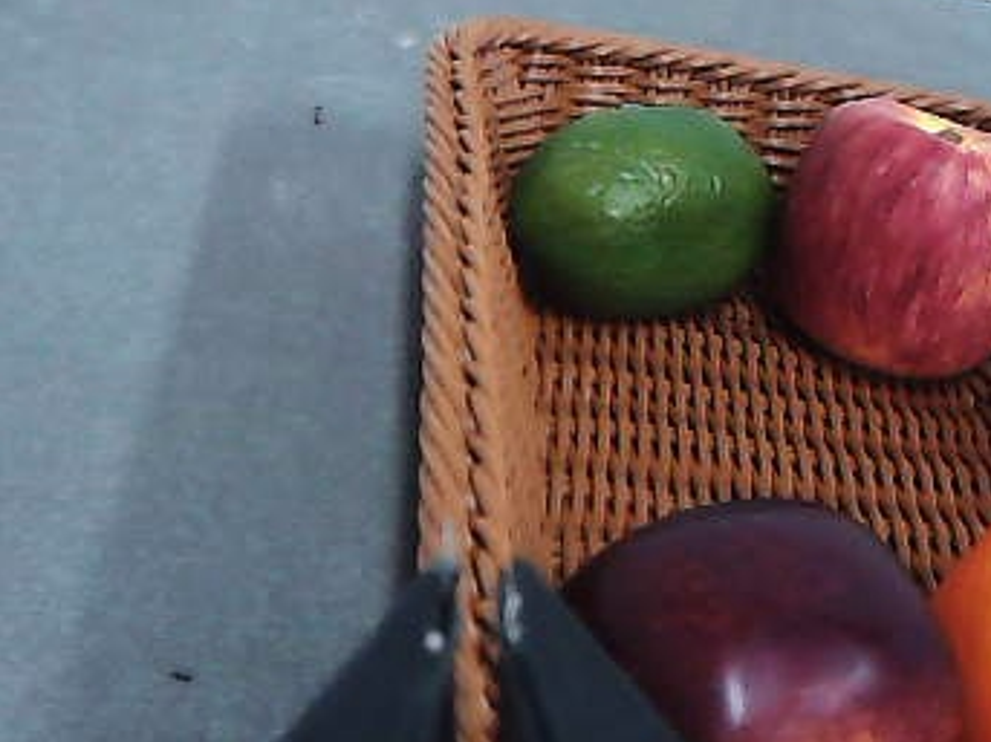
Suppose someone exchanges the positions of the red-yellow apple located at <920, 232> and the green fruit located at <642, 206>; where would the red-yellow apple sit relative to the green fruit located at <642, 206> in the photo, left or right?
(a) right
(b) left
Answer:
b
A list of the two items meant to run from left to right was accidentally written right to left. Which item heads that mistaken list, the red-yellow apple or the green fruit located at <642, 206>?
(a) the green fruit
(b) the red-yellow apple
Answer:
b
